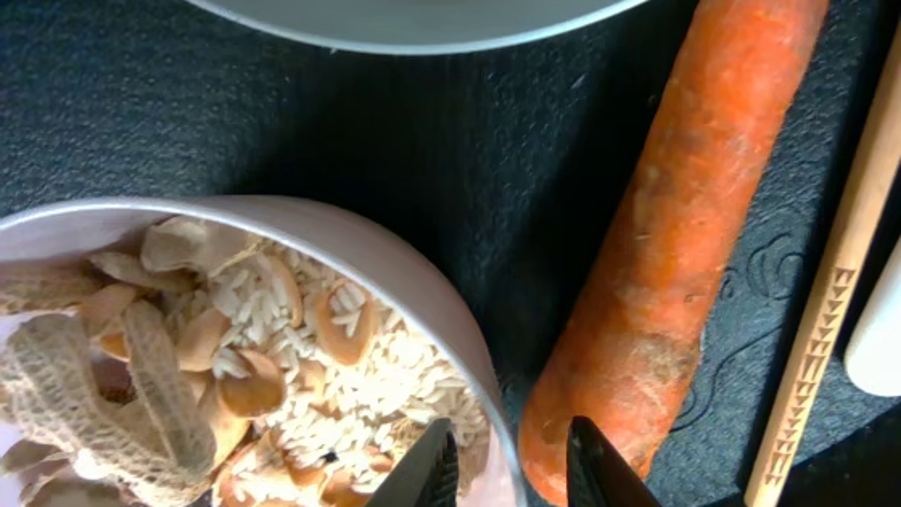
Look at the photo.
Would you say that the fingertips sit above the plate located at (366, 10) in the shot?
No.
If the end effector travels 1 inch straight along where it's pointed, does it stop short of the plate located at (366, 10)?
Yes.
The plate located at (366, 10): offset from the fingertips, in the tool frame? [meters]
Left: 0.027 meters; up: 0.071 meters; forward: 0.037 meters.
